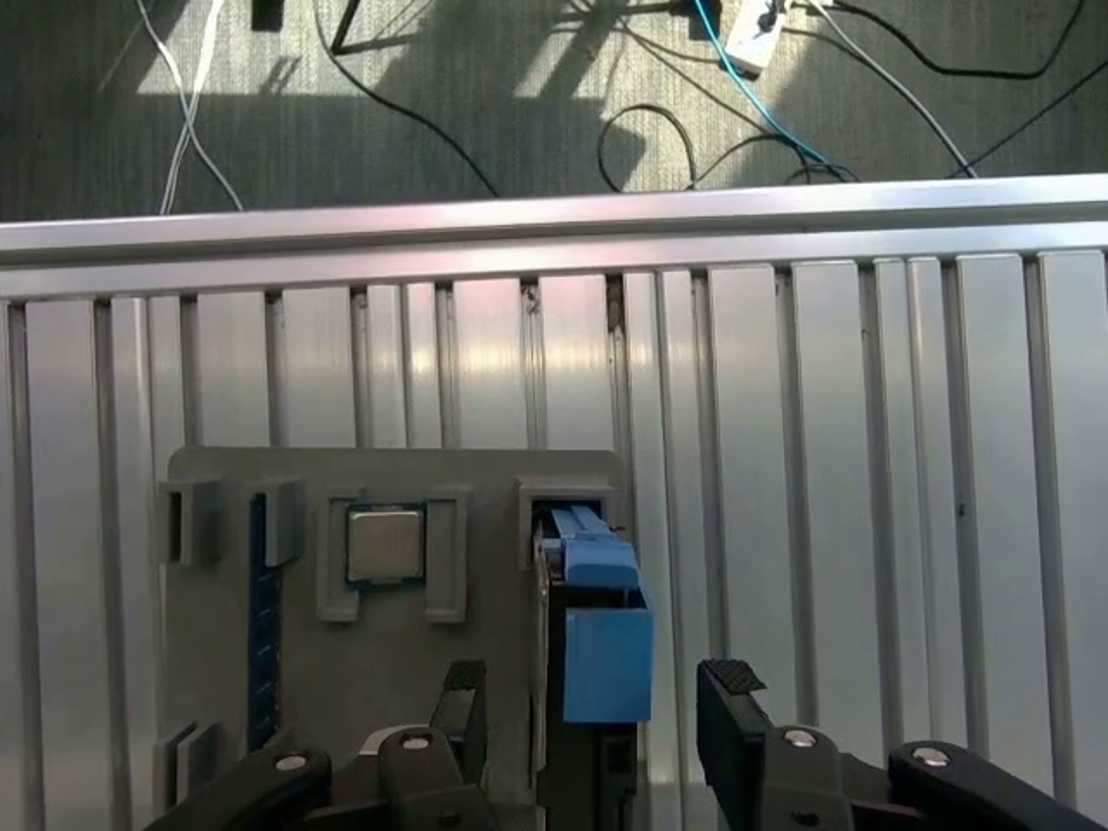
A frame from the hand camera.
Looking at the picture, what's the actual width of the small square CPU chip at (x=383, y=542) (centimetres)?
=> Somewhere near 3.3 cm.
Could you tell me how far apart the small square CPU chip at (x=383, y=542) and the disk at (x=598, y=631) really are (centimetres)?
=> Straight line: 16.2 cm.
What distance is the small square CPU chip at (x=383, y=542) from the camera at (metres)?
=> Roughly 0.298 m.
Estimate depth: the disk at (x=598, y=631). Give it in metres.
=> It's 0.159 m away.
